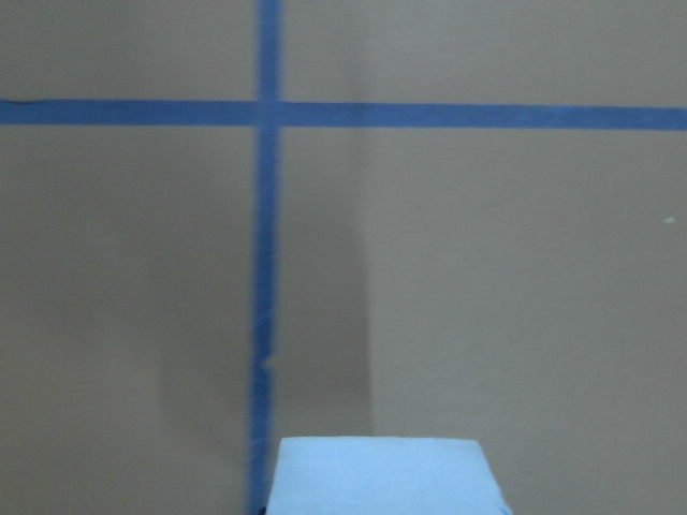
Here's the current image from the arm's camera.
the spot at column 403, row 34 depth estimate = 21 cm
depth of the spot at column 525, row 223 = 22 cm
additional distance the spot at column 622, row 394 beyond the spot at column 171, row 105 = 3 cm
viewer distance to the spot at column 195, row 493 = 22 cm
